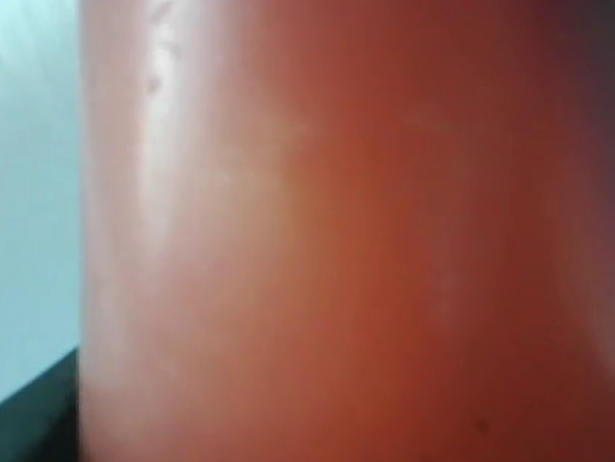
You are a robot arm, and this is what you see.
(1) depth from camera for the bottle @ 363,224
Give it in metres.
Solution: 0.065 m
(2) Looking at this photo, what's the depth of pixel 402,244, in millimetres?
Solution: 65 mm
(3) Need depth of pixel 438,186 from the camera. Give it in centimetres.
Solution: 6.5 cm
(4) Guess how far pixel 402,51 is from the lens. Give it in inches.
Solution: 2.5 in
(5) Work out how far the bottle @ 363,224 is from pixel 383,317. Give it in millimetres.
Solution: 9 mm
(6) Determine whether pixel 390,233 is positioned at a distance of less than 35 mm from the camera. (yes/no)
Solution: no
